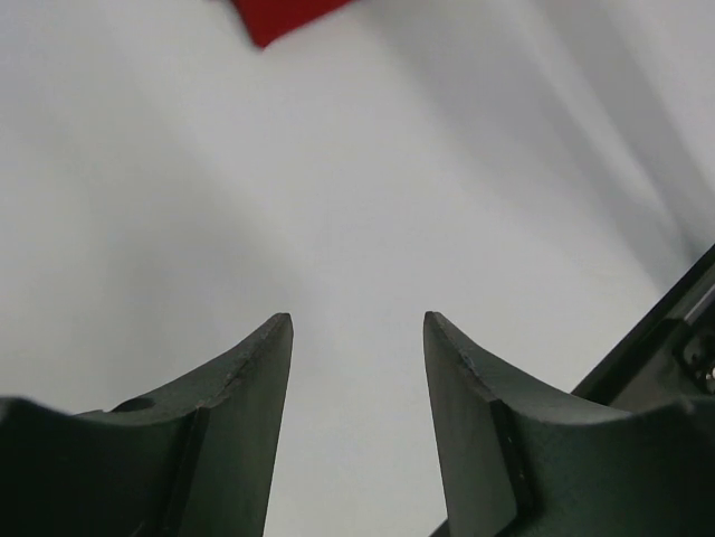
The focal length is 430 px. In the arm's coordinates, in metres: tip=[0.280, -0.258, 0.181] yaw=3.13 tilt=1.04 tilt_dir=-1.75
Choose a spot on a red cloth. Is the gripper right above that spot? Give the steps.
Red cloth: pixel (269, 19)
Spot straight below the gripper: (293, 326)
Error right in the image: about -0.023 m
Error up in the image: about 0.222 m
Image right, in the arm's axes = (cos(yaw), sin(yaw)) = (cos(3.13), sin(3.13)) = (-1.000, 0.012)
Image up, in the arm's axes = (-sin(yaw), cos(yaw)) = (-0.012, -1.000)
Move = error right * image right + error up * image up = -0.023 * (-1.000, 0.012) + 0.222 * (-0.012, -1.000) = (0.020, -0.222) m
Target = tip + move = (0.280, -0.258) + (0.020, -0.222) = (0.300, -0.480) m
Distance to move = sqrt(0.020^2 + (-0.222)^2) = 0.223 m
Lined up (within 0.02 m)? 0.223 >= 0.02, so no
